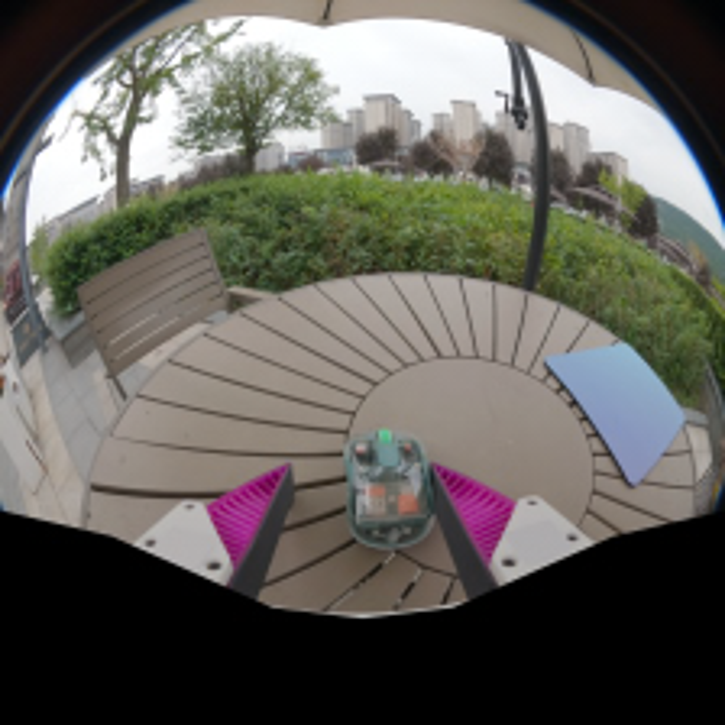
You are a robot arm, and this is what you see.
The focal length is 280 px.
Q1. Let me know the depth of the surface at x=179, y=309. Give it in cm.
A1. 71.1 cm

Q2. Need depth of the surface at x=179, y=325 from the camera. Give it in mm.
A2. 713 mm

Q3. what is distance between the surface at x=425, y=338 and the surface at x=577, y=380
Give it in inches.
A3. 8.3 in

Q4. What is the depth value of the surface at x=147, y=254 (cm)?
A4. 61.1 cm

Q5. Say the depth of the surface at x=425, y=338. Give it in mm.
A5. 357 mm

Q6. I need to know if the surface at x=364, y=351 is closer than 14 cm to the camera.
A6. Nope

